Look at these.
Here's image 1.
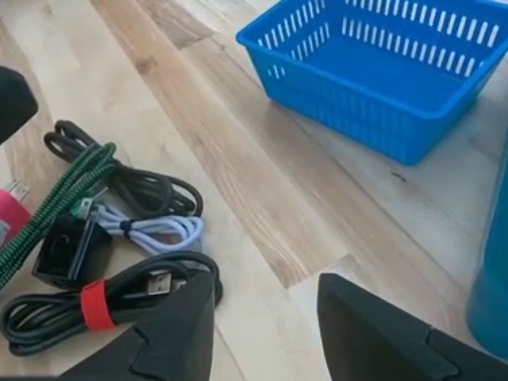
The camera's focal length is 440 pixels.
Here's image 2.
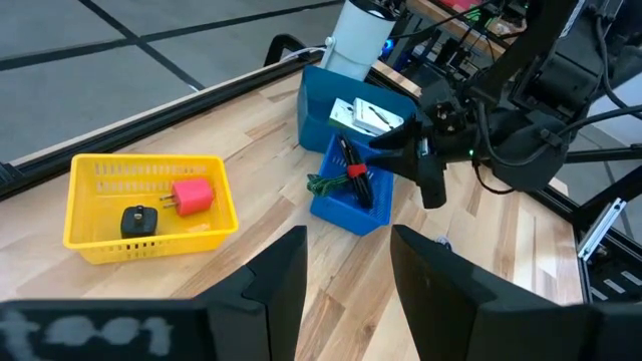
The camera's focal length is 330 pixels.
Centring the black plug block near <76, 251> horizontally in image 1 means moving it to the right.
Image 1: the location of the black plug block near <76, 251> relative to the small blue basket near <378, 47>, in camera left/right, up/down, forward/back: 21 centimetres to the left, 16 centimetres down and 9 centimetres back
